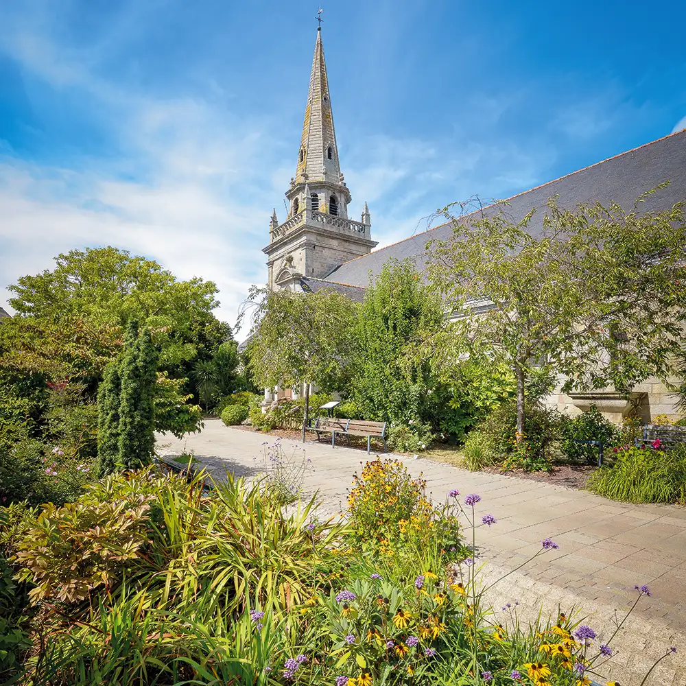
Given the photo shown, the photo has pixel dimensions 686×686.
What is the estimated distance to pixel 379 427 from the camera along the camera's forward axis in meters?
10.0

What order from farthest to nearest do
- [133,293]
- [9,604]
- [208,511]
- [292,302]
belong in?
[133,293] → [292,302] → [208,511] → [9,604]

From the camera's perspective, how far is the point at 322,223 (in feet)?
93.8

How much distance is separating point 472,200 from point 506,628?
7.34m

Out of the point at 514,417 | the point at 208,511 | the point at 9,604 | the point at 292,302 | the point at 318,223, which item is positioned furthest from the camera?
the point at 318,223

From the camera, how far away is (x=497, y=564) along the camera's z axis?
355cm

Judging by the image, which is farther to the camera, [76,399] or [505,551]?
[76,399]

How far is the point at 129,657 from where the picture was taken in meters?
2.16

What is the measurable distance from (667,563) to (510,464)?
401 centimetres

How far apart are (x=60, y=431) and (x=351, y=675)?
6008mm

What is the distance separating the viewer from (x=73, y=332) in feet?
23.5

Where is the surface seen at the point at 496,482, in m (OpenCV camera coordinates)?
(2.54, 2.31, 6.86)

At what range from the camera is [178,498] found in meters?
3.46

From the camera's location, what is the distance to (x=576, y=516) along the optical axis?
503 cm

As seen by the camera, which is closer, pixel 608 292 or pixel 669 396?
pixel 608 292

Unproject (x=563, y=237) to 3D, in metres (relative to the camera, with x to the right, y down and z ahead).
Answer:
(6.45, -3.10, 12.13)

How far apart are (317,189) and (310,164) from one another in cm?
211

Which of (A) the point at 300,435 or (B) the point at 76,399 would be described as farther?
(A) the point at 300,435

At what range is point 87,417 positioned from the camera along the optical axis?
6.18 m

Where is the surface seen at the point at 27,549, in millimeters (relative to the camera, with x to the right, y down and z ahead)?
(-2097, 1368, 2754)

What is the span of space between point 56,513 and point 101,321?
12206 millimetres

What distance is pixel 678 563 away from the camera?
3.70m

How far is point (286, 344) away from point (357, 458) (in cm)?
504
